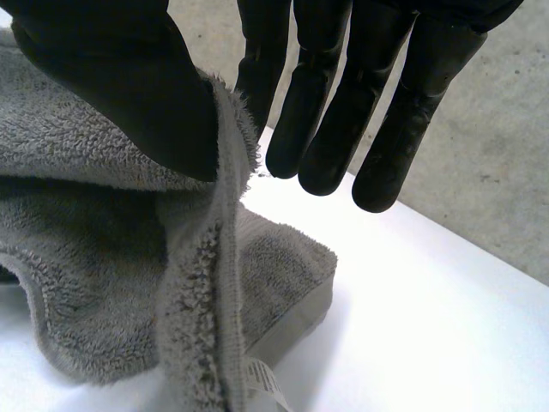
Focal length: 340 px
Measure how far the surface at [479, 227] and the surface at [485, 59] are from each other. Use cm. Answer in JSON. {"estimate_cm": 27.4}
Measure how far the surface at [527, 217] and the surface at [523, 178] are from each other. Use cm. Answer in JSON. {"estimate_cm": 6.5}
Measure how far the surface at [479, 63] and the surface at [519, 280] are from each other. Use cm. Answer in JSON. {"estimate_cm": 34.4}
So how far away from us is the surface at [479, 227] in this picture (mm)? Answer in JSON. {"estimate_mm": 581}
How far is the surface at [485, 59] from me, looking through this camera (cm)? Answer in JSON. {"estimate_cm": 51.8}
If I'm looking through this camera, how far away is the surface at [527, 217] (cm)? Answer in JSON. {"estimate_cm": 54.6}
